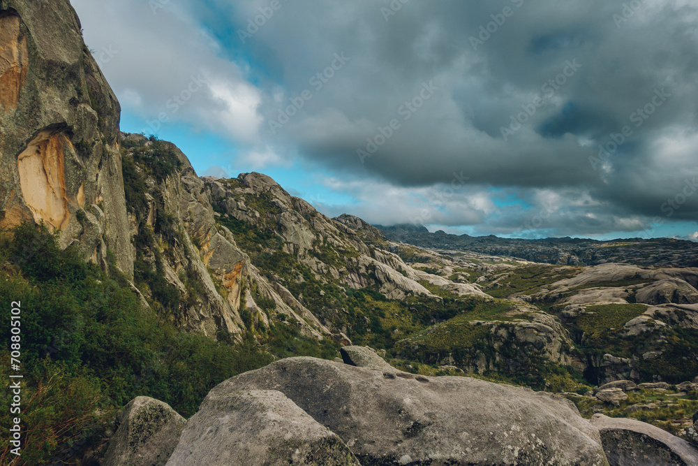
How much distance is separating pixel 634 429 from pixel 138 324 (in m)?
29.2

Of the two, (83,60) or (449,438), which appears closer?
(449,438)

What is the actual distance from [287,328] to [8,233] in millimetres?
45813

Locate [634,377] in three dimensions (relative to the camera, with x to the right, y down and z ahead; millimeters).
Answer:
(63986, 32424, 60281)

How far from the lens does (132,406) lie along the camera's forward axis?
1044cm

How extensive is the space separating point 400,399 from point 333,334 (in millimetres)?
63370

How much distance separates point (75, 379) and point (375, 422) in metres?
12.2

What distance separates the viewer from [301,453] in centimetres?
695

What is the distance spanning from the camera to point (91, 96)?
2330 centimetres

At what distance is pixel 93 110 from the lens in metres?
22.6

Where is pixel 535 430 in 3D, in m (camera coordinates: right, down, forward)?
(7.75, 8.20, 11.20)

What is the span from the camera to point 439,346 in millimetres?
76500

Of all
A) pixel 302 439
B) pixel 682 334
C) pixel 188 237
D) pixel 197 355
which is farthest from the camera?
pixel 682 334

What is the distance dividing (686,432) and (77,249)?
37454 millimetres

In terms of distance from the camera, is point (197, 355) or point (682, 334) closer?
point (197, 355)

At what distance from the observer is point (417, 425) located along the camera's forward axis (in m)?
11.4

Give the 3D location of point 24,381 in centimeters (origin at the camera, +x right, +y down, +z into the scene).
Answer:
(-1166, 532, 966)

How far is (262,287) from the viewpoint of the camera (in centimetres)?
6297

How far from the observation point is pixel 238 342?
125 feet

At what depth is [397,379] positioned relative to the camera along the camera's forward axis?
1438 cm

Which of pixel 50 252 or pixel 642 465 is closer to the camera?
pixel 642 465

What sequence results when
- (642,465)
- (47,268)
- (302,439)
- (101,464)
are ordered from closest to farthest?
1. (302,439)
2. (101,464)
3. (642,465)
4. (47,268)

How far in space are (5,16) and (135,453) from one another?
24.7 m
